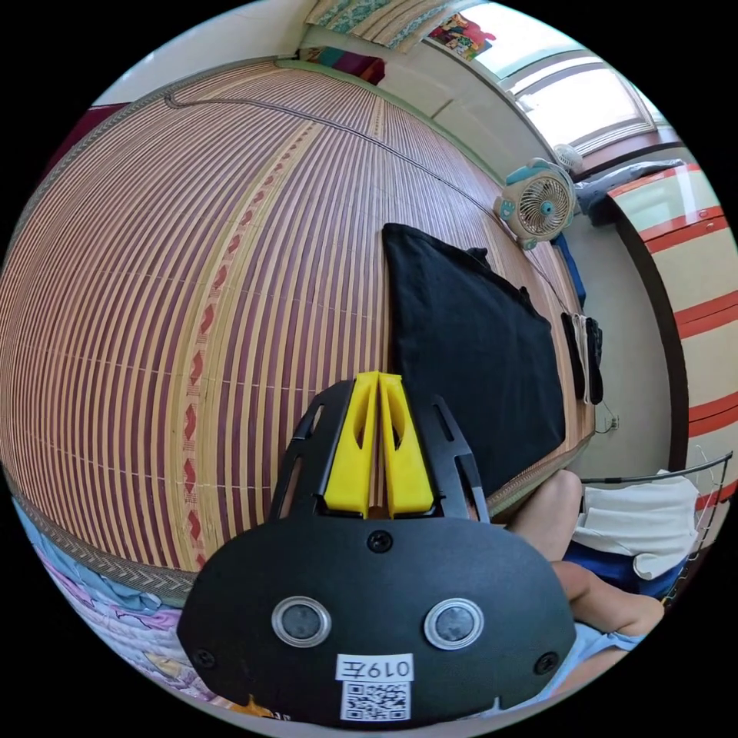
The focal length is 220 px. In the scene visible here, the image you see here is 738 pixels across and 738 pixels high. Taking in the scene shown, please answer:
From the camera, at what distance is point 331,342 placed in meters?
0.218

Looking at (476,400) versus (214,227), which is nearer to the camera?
(214,227)

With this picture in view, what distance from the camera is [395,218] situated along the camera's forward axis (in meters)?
0.310

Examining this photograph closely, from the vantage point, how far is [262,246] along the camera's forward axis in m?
0.195

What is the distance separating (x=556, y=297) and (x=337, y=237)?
128.8 cm

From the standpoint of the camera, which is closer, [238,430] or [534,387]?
[238,430]

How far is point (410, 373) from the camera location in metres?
0.243

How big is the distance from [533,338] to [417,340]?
463mm

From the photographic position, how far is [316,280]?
221mm

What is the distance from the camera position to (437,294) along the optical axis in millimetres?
287

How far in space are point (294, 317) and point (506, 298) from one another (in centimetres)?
45.6

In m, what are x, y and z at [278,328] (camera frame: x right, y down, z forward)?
(-0.089, -0.044, 0.193)

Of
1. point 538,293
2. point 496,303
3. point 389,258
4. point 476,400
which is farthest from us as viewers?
point 538,293

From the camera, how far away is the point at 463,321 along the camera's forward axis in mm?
314

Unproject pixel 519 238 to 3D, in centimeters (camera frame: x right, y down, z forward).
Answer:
(63.3, -58.6, 69.3)

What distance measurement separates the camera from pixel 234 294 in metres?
0.175

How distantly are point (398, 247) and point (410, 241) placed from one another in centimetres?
2.6

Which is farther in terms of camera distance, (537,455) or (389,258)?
(537,455)

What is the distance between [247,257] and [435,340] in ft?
0.798

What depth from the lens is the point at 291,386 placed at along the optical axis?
0.191 metres

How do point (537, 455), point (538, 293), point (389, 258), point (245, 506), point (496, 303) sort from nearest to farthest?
point (245, 506), point (389, 258), point (496, 303), point (537, 455), point (538, 293)

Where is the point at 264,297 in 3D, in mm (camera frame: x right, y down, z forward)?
(-106, -76, 190)

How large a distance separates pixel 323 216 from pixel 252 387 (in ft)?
0.771
